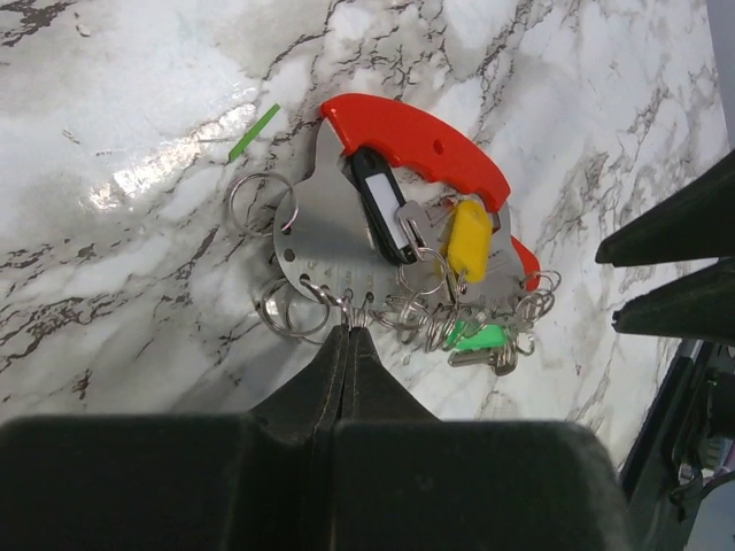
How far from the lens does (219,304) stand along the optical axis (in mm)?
145

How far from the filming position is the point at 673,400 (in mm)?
406

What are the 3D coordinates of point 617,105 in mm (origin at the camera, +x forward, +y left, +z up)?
(329, -182, 130)

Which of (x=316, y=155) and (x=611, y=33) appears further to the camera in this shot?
(x=611, y=33)

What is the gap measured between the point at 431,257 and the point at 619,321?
73 mm

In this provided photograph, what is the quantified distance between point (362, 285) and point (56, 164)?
99 millimetres

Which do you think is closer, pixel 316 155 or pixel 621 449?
pixel 316 155

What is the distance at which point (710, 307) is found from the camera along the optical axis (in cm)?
13.8

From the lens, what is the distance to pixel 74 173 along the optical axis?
0.120 metres

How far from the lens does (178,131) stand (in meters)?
0.137

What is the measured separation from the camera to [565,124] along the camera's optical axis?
28.1 cm

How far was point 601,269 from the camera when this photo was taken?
1.026 ft

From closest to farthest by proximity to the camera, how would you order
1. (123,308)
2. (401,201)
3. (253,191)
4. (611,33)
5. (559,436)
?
(559,436) < (123,308) < (253,191) < (401,201) < (611,33)

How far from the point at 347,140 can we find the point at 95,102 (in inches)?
3.12

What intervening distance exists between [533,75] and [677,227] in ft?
0.470

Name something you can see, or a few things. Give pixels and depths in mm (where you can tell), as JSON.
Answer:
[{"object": "green-headed key", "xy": [477, 338], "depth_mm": 212}, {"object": "black-tagged key", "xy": [378, 211], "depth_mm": 169}, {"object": "keyring", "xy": [425, 142]}, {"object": "small green strip", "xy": [254, 134], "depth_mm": 152}, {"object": "yellow-headed key", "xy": [467, 240], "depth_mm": 202}]

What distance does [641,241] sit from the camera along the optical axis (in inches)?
6.46

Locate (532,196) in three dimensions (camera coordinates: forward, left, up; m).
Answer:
(0.258, -0.093, 0.048)
